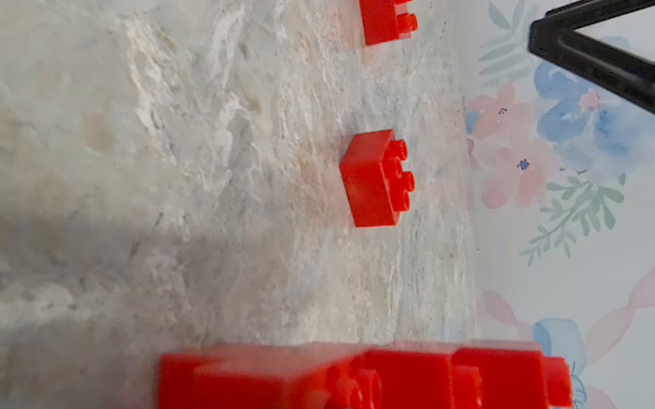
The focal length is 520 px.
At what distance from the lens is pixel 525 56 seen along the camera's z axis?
2.198ft

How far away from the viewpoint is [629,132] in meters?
0.63

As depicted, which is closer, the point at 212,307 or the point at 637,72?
the point at 212,307

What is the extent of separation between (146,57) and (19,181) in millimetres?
45

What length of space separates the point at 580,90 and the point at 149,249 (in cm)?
64.5

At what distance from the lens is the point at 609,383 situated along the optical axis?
2.075ft

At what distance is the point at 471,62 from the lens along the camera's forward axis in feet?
2.26

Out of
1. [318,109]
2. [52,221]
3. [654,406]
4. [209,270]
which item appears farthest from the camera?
[654,406]

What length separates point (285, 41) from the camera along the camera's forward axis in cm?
19.4

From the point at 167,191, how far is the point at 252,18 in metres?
0.07

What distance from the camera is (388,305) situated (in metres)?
0.29

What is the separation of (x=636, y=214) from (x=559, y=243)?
83 millimetres

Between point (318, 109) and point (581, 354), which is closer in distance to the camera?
point (318, 109)

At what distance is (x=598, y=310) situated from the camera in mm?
637

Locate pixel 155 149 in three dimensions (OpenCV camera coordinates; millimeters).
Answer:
(-42, -12, 121)

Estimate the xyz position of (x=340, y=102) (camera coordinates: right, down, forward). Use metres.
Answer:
(0.005, -0.045, 0.244)

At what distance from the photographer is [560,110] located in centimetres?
65.6

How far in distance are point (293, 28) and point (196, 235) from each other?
0.331 feet

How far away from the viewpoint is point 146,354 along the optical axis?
115 millimetres

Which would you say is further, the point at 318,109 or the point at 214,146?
the point at 318,109

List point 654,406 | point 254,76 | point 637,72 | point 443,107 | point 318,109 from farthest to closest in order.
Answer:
point 654,406 > point 443,107 > point 637,72 > point 318,109 > point 254,76

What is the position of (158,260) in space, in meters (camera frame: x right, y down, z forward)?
(-0.040, 0.012, 0.120)
